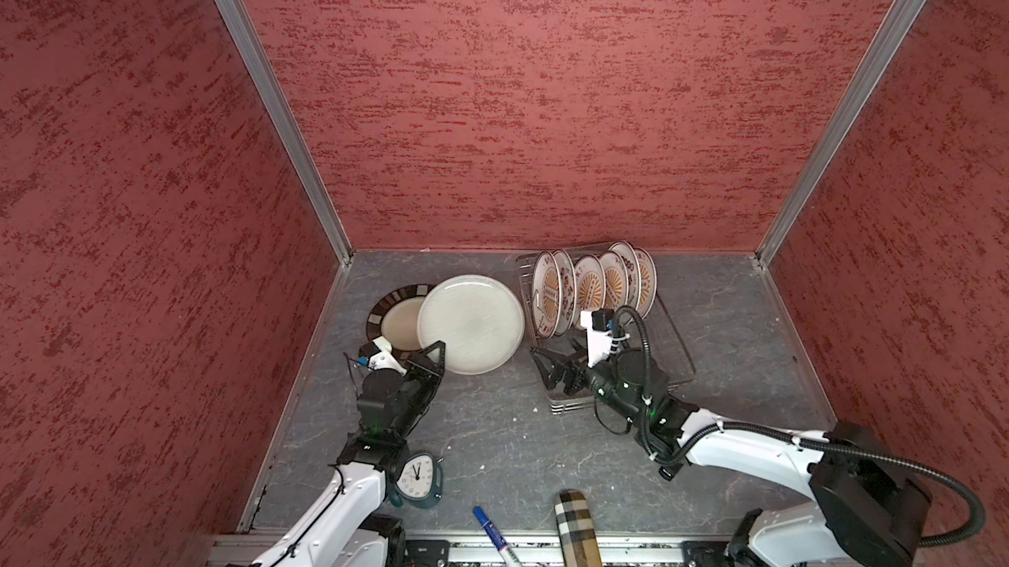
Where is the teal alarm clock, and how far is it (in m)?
(435, 498), 0.796 m
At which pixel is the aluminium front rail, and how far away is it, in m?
(624, 563), 0.765 m
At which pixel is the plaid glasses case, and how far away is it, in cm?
(581, 550), 73.5 cm
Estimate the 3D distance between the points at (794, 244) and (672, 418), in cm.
79.2
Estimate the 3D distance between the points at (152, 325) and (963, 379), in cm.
123.8
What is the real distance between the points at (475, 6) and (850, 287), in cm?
95.2
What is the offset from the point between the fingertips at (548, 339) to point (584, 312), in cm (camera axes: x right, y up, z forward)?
5.4, 5.1, -8.4
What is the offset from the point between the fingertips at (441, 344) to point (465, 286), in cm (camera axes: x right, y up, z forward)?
3.9, 11.1, 4.8
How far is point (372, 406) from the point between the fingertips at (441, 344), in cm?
23.9
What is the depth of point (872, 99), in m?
0.902
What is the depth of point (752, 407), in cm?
96.1
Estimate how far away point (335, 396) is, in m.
0.960
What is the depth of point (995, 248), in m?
0.654
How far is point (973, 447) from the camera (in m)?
0.680
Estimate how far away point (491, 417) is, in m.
0.928
